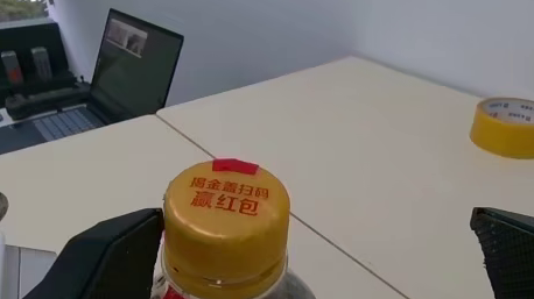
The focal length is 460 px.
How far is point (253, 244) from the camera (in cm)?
9.3
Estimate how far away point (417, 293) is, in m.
0.310
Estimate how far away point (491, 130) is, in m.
0.467
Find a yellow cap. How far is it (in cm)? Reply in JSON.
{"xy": [226, 207], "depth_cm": 9.3}
